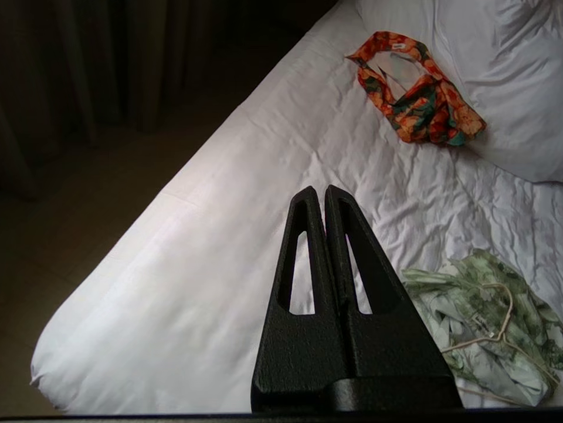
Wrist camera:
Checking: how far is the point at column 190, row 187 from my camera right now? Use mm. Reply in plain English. Seen from the camera, the point at column 190, row 187 lies at a depth of 760 mm.
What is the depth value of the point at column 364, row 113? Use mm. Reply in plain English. The point at column 364, row 113 appears at a camera distance of 1068 mm.
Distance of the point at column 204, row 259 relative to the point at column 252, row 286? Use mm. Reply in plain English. The actual distance between the point at column 252, row 286 and the point at column 204, row 259 is close to 99 mm.
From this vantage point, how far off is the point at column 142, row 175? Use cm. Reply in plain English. Measured from the camera, the point at column 142, row 175 is 140.6 cm away.
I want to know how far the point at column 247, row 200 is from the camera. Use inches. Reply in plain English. In camera coordinates, the point at column 247, row 200 has a depth of 30.8 in.
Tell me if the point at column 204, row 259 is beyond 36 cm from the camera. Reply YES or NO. YES
